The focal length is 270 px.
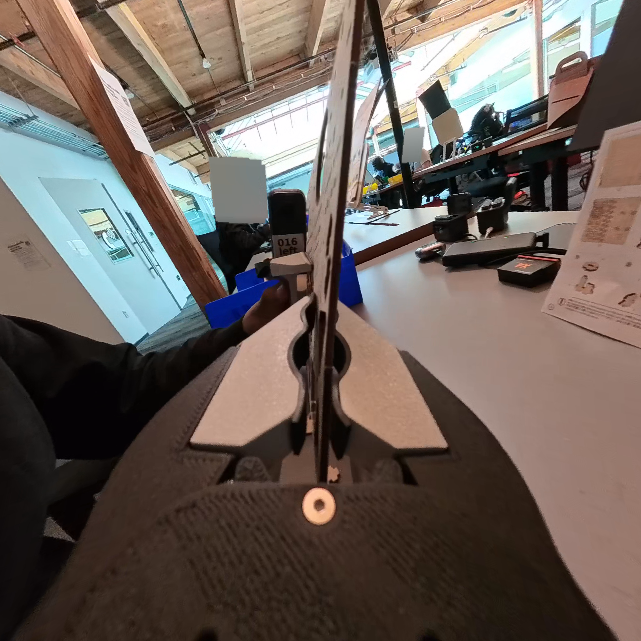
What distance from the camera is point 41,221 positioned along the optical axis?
3.17m

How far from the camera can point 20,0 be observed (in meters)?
1.27

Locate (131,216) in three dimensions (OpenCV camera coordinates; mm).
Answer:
(-3474, -1914, 4949)

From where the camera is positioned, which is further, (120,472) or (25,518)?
(25,518)

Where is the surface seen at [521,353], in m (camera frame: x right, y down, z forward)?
(0.190, 0.031, 0.254)

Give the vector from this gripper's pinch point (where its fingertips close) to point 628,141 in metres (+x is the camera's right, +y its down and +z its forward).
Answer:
(0.252, -0.132, 0.068)

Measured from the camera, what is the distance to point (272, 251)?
0.34 m

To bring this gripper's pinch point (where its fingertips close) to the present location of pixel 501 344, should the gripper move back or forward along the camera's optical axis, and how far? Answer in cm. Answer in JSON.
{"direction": "forward", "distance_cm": 12.2}

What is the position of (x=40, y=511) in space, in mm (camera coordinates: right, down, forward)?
(-259, 177, 249)

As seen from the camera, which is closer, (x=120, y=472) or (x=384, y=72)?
(x=120, y=472)

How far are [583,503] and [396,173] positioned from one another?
4.77 metres

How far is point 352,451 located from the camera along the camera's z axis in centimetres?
7.3

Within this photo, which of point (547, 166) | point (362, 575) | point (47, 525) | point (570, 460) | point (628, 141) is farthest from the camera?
point (547, 166)

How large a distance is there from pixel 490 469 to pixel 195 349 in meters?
0.38

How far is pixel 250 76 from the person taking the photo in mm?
4627

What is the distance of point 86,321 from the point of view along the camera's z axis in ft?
11.07

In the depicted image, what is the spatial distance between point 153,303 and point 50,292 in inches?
56.33

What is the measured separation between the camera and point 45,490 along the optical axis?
0.26 metres

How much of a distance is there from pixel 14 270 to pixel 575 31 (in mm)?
8840

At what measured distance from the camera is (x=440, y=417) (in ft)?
0.23

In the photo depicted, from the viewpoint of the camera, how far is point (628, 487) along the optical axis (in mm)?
145

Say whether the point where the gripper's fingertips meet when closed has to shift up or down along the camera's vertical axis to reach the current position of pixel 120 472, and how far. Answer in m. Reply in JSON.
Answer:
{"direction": "down", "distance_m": 0.048}

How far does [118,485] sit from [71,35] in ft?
7.33

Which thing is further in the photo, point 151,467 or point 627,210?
point 627,210

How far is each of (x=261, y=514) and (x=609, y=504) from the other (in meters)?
0.20

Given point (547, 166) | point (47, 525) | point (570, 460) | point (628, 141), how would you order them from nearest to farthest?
point (570, 460) < point (628, 141) < point (47, 525) < point (547, 166)

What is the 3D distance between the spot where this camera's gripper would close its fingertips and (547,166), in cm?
272.5
